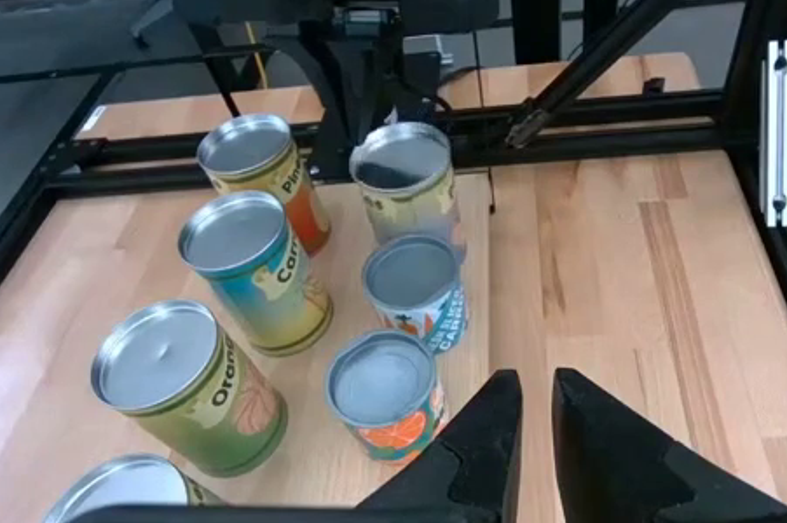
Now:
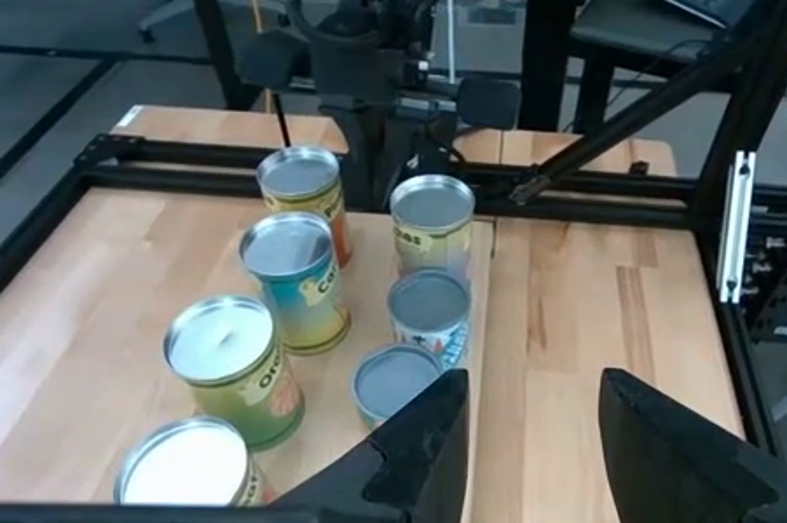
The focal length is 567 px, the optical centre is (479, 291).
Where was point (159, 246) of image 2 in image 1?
[132, 254]
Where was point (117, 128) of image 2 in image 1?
[81, 133]
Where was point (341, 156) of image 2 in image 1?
[315, 124]
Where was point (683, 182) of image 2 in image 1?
[707, 94]
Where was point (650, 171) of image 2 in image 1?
[666, 88]
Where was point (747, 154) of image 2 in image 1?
[782, 43]
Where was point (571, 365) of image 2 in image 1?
[597, 325]
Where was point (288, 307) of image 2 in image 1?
[247, 305]
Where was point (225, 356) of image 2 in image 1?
[167, 375]
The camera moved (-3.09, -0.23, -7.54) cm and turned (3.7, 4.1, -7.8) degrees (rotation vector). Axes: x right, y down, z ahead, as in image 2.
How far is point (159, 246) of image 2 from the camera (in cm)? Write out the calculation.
In image 1: (132, 254)
Lens distortion: small
Corrected for the turn = (132, 254) rotated by (-3.7, -4.1, 7.8) degrees = (82, 238)
Shift in x = 82 - 159 = -77 px
Pixels from centre = 82 - 479 = -397 px
Depth = (focal length · move right - pixels from centre · move ahead) / shift = (567 · (-3.09) - (-397) · (-7.54)) / (-77) = (-1752.03 - 2993.38) / (-77) = -4745.41 / (-77) = 61.6 cm
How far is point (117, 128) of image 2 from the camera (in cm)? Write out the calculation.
In image 1: (81, 133)
Lens distortion: small
Corrected for the turn = (81, 133) rotated by (-3.7, -4.1, 7.8) degrees = (50, 108)
Shift in x = 50 - 117 = -67 px
Pixels from centre = 50 - 479 = -429 px
Depth = (focal length · move right - pixels from centre · move ahead) / shift = (567 · (-3.09) - (-429) · (-7.54)) / (-67) = (-1752.03 - 3234.66) / (-67) = -4986.69 / (-67) = 74.4 cm
